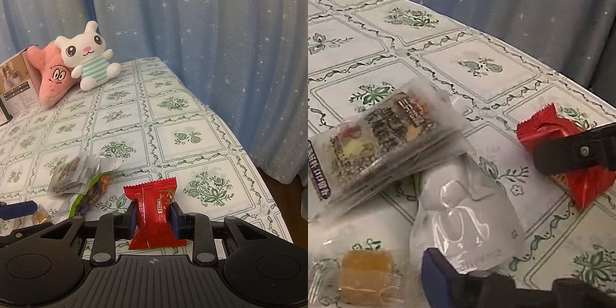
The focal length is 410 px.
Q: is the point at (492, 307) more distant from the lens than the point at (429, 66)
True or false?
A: false
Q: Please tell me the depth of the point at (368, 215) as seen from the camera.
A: approximately 18.9 cm
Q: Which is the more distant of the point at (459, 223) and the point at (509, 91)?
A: the point at (509, 91)
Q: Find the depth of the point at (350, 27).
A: approximately 32.9 cm
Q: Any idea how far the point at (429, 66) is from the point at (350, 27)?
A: approximately 8.2 cm
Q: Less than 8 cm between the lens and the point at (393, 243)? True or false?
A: false
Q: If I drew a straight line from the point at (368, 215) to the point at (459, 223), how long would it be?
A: approximately 4.5 cm
